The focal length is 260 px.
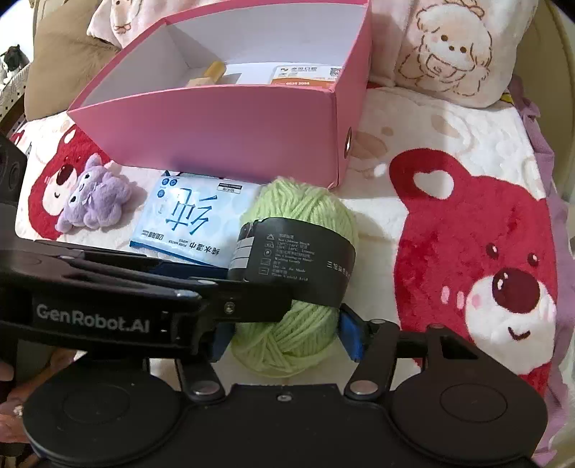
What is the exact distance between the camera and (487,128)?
9.14 inches

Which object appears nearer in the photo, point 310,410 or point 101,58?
point 310,410

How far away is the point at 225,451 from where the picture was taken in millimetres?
40

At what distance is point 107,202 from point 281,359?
0.238m

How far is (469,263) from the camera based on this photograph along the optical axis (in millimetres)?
188

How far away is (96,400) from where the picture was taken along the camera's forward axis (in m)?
0.046

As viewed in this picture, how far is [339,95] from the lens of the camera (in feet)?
0.464

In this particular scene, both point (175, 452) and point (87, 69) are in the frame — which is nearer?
point (175, 452)

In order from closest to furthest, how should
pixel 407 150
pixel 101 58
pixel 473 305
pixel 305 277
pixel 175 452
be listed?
pixel 175 452 → pixel 305 277 → pixel 473 305 → pixel 407 150 → pixel 101 58

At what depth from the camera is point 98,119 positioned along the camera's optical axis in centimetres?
19.8

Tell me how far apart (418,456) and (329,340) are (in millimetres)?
97

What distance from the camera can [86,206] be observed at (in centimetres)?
23.9

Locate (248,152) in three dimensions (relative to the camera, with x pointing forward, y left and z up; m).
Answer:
(0.209, 0.029, 0.082)

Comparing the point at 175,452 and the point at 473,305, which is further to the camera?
the point at 473,305

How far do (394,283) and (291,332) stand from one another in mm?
106

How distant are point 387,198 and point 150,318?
0.210 m

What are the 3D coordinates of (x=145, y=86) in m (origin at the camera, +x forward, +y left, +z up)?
(0.285, 0.191, 0.229)

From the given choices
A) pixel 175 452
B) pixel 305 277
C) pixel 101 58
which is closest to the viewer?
pixel 175 452

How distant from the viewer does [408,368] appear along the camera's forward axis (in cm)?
15.3

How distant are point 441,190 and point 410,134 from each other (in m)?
0.073

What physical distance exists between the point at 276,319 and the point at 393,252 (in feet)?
0.410

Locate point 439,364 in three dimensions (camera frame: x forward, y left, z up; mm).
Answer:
(62, -44, -31)

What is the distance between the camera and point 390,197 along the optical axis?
22.2 cm
